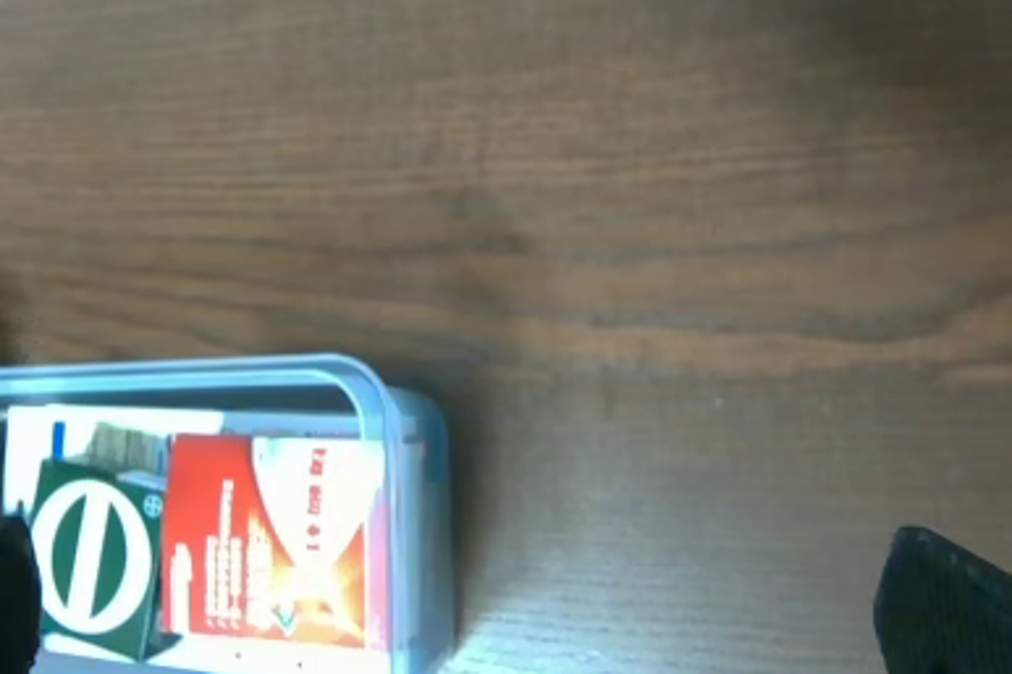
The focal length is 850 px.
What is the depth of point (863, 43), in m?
0.314
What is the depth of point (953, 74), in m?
0.303
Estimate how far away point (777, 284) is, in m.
0.312
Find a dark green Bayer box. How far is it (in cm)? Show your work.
Pixel: (93, 510)
Endpoints: (94, 470), (103, 646)
Size in the image = √((103 - 94)² + (646 - 470)²) = 176 px
Real size ≈ 6.4 cm
Distance from the camera = focal length · real size / size in the image = 850 · 6.4 / 176 = 30.9 cm
